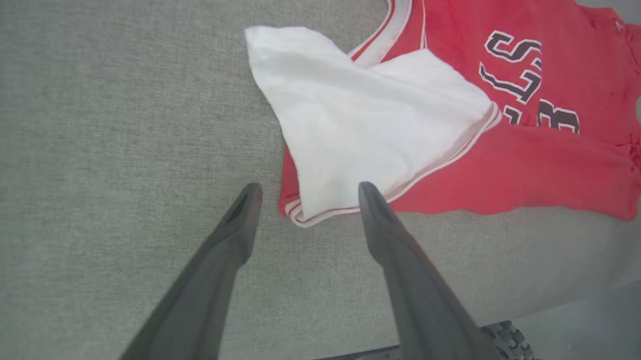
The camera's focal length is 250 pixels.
Report the depth value at the surface at (72, 305). Approx. 123 mm
What's the distance between the surface at (437, 35) and the surface at (72, 305)? Approx. 290 mm
camera to the surface at (165, 28) distance pls Approx. 136 mm
does the surface at (250, 120) sit further than 80 mm away from the lens
(Y/N) Y
